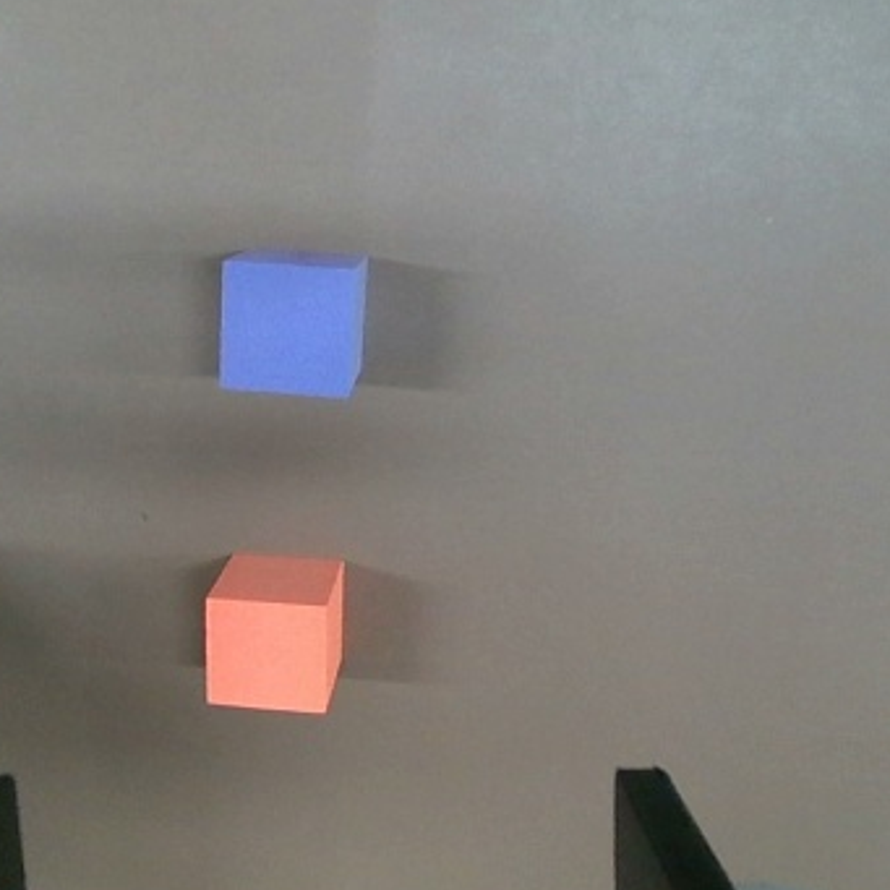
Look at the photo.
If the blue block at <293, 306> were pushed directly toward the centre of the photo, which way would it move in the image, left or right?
right
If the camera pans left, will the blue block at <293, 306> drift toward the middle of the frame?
yes
